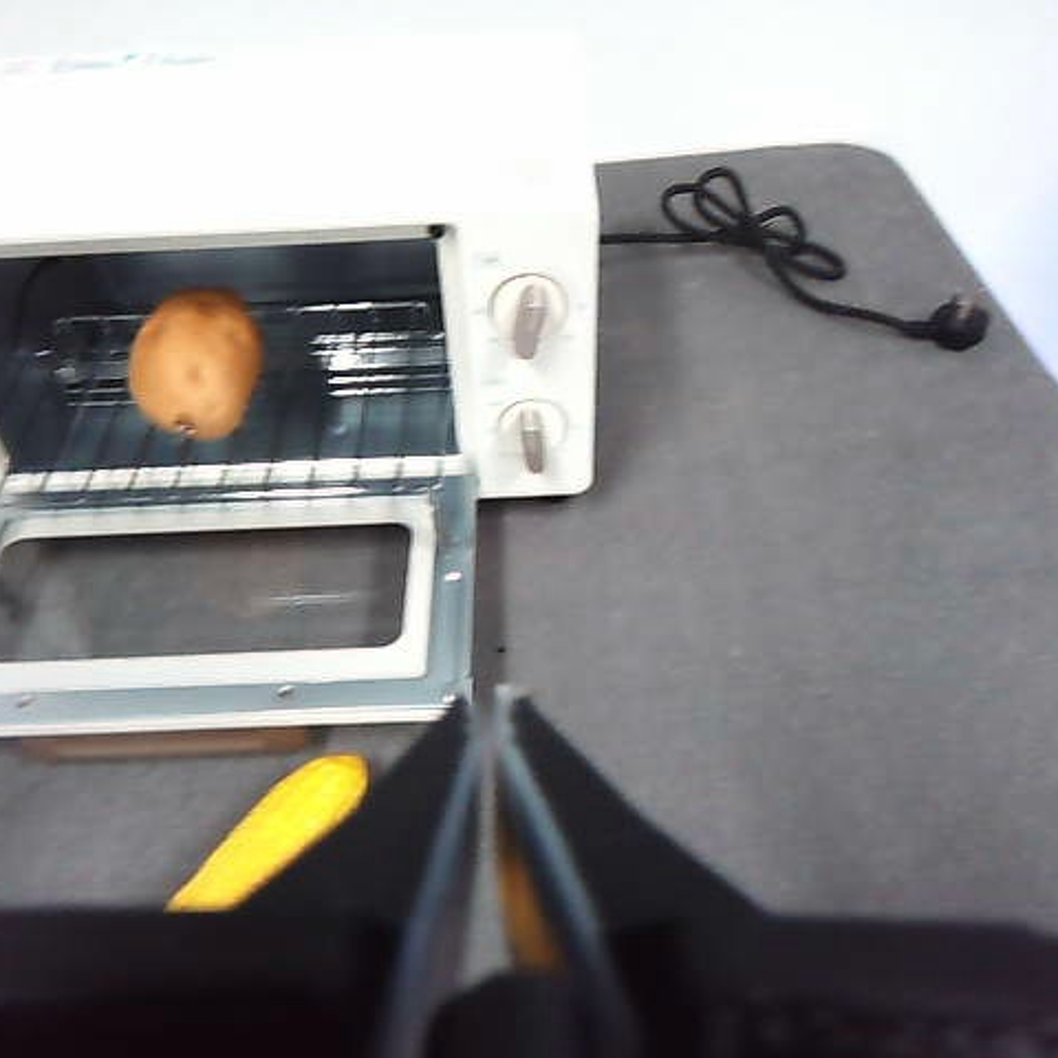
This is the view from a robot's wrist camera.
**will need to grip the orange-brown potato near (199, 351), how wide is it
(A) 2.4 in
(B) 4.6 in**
(A) 2.4 in

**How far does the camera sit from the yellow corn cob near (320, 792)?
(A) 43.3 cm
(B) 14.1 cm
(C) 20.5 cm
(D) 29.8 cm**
(A) 43.3 cm

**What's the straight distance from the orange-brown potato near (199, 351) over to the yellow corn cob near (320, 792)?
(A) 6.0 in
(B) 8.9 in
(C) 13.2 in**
(B) 8.9 in

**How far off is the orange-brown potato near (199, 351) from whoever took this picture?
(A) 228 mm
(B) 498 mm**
(B) 498 mm

